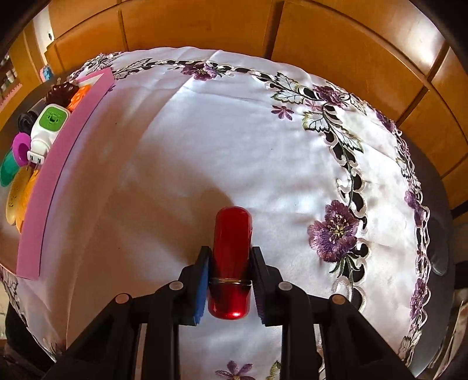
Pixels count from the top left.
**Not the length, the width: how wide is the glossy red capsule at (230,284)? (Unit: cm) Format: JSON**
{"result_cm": 2.3}

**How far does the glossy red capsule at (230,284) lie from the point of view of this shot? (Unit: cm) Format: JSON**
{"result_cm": 10.0}

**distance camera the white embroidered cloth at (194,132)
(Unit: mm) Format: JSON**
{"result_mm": 165}

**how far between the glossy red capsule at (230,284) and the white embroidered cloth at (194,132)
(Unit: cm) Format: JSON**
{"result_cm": 14.0}

